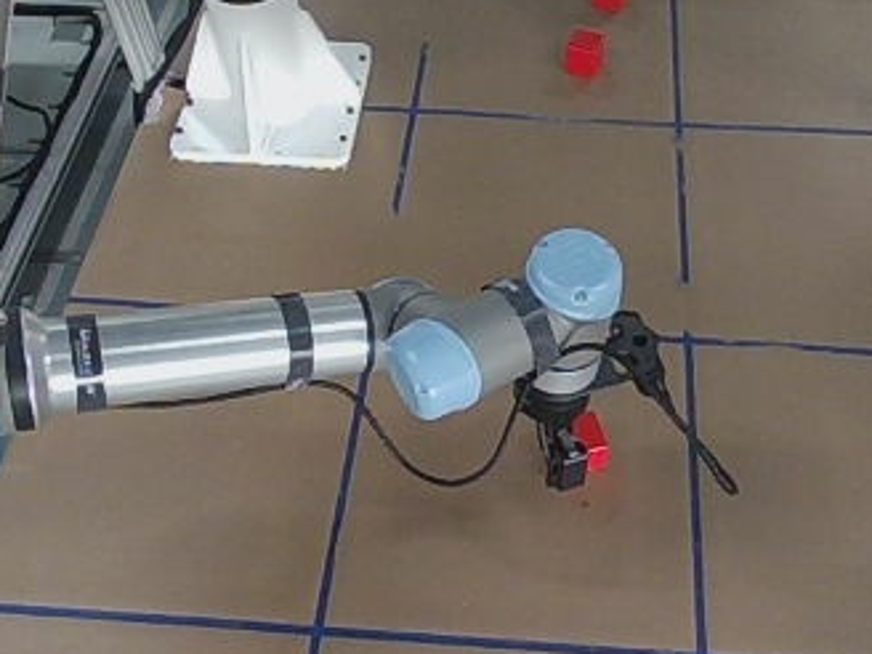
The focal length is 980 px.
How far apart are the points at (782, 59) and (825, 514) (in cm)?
79.8
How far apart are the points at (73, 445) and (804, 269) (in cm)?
94.4
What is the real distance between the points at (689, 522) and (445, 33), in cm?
91.2
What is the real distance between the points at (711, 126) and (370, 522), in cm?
79.4
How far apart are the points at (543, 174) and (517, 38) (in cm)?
30.7
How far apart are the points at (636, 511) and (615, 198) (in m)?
0.491
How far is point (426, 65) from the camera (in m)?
1.550
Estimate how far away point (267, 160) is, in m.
1.408
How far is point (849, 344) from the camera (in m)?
1.235
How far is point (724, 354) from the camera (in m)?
1.224
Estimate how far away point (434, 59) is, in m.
1.557
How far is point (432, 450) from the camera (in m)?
1.144
